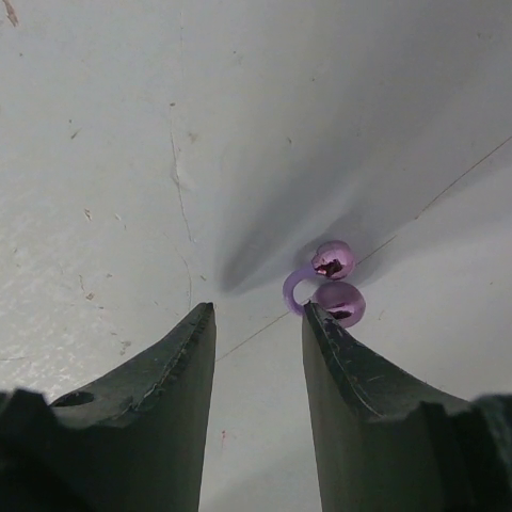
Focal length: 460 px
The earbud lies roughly 3 centimeters from the fingertips.
